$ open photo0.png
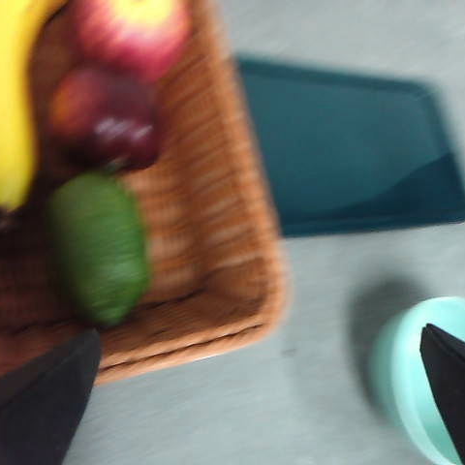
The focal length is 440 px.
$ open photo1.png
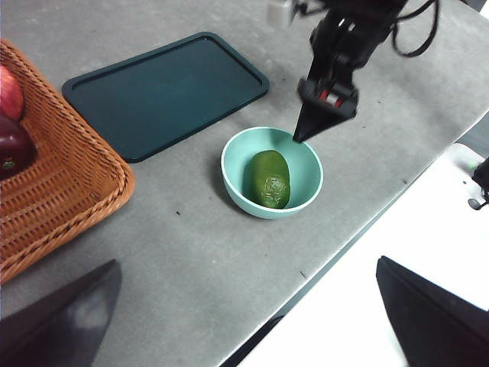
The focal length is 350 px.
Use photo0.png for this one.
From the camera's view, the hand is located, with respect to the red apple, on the right.
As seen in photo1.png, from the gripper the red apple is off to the left.
